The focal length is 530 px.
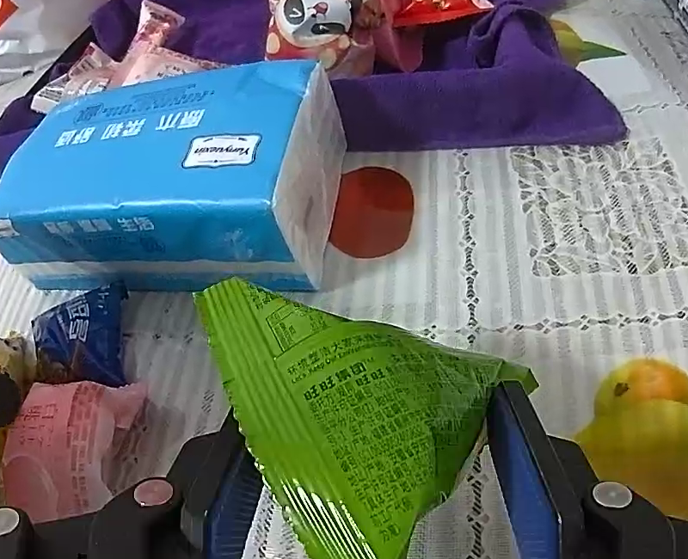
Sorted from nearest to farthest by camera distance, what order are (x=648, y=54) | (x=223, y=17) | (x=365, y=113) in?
(x=365, y=113) < (x=648, y=54) < (x=223, y=17)

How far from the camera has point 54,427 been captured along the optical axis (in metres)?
0.15

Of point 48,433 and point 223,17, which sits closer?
point 48,433

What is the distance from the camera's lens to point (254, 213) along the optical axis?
0.539 ft

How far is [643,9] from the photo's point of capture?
0.953ft

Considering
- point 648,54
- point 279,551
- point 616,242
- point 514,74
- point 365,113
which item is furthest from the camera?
point 648,54

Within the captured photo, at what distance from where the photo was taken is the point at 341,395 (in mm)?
91

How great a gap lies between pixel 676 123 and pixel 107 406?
277 millimetres

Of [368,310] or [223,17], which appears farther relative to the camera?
[223,17]

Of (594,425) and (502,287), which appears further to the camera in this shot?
(502,287)

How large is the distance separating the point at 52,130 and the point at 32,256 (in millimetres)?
59

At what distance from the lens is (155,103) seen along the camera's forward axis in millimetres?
204

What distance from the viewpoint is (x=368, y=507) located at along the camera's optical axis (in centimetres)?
7.9

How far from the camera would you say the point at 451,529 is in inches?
5.49

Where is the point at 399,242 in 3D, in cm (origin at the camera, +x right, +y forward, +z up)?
(2.2, 21.1, 1.5)

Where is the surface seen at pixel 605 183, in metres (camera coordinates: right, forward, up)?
(0.113, 0.206, 0.041)

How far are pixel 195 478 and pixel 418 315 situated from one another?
121 mm

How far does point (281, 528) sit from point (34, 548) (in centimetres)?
9.4

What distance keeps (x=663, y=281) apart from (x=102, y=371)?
21.6 centimetres

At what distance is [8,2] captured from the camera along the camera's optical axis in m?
0.36

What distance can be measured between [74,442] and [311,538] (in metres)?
0.11

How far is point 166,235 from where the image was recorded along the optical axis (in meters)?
0.18

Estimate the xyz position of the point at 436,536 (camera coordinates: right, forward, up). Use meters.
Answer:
(0.026, 0.139, -0.075)
